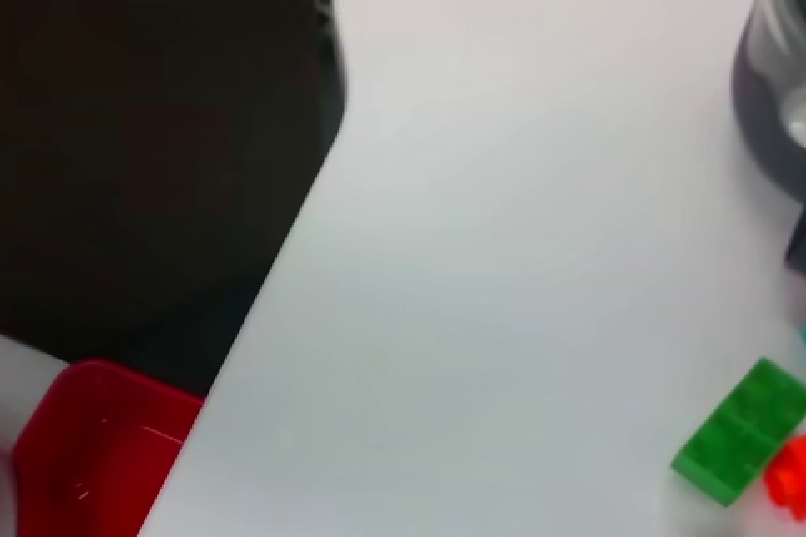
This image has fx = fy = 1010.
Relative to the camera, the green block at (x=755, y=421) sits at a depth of 0.232 m.
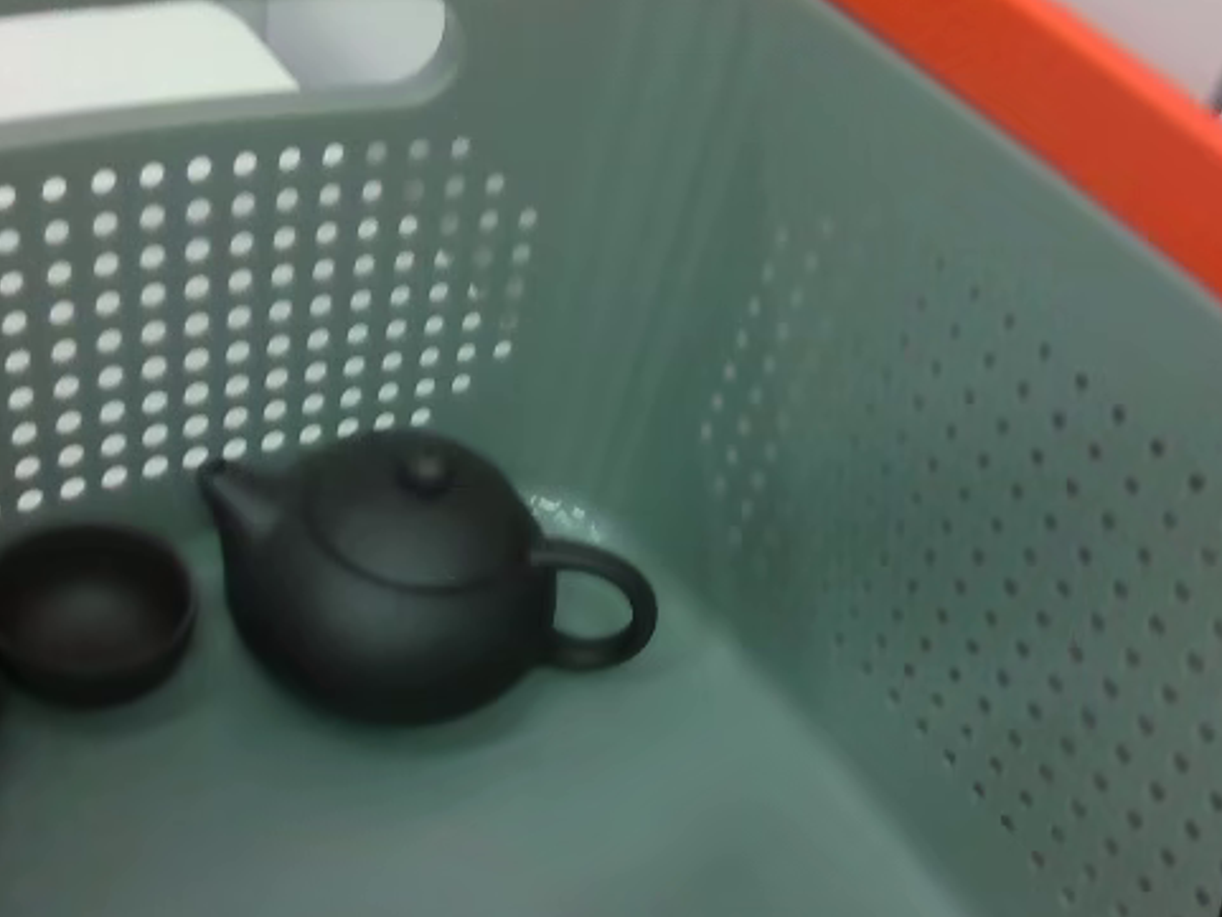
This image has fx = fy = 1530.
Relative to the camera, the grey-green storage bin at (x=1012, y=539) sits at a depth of 0.327 m.
